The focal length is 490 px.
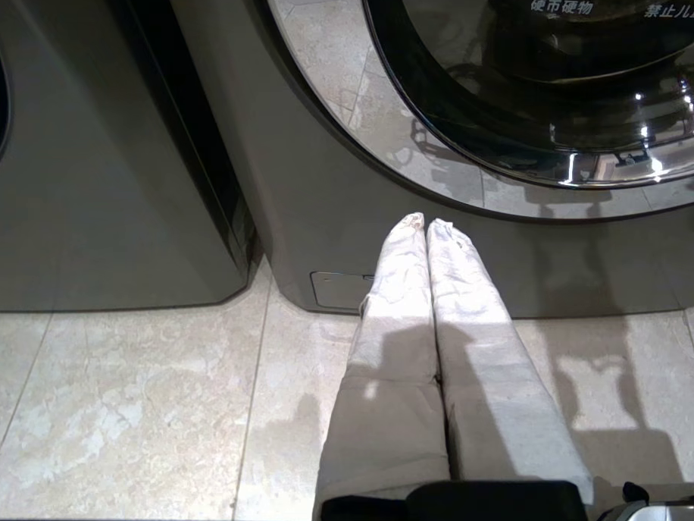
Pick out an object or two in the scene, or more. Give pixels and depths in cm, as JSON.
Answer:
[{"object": "dryer", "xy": [349, 178], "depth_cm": 47.9}]

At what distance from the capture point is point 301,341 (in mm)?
781

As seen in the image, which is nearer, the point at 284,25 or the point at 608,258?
the point at 284,25

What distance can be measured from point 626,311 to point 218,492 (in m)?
0.656

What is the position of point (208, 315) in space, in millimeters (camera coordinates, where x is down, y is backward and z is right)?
(86, -809, -218)

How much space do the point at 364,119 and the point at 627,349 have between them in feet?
1.957

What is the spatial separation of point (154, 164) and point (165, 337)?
0.364 metres

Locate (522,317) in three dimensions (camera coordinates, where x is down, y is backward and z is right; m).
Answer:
(0.088, -0.762, 0.275)

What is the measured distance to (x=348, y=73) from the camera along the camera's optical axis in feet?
1.178

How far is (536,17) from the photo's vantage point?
0.337m

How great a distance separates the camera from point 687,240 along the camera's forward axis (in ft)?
1.819

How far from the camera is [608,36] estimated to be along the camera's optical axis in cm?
34.5

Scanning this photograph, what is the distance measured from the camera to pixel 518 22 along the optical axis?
13.52 inches

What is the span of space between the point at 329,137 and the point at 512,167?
0.163 m

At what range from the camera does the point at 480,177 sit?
445mm

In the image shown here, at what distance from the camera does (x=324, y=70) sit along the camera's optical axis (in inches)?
14.20

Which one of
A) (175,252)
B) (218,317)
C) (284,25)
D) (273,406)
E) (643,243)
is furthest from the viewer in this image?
(218,317)

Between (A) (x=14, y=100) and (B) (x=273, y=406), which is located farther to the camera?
(B) (x=273, y=406)
